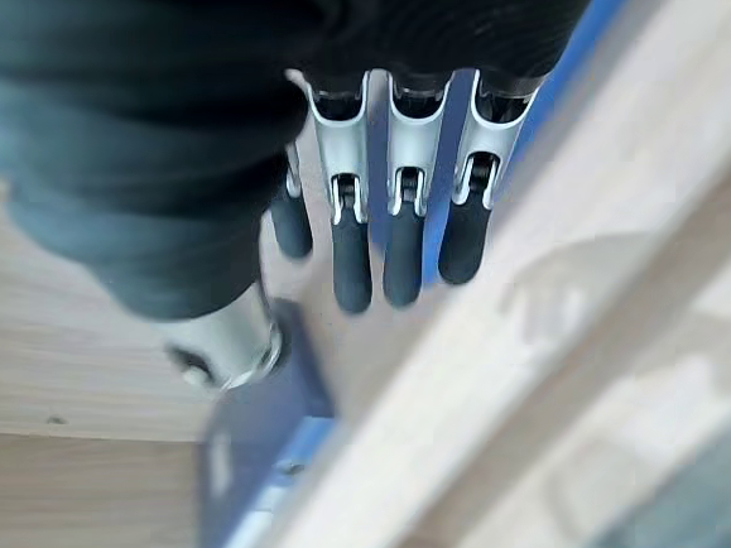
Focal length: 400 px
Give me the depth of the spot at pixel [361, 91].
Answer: Around 105 millimetres.
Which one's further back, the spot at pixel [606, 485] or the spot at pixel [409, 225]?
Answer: The spot at pixel [606, 485].
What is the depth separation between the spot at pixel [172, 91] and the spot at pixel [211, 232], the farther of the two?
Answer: Around 34 millimetres.
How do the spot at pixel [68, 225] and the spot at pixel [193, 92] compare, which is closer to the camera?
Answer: The spot at pixel [193, 92].
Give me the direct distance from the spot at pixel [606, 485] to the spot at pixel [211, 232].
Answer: Around 678 millimetres.
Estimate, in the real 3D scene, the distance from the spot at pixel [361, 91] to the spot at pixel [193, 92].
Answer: Around 55 millimetres.
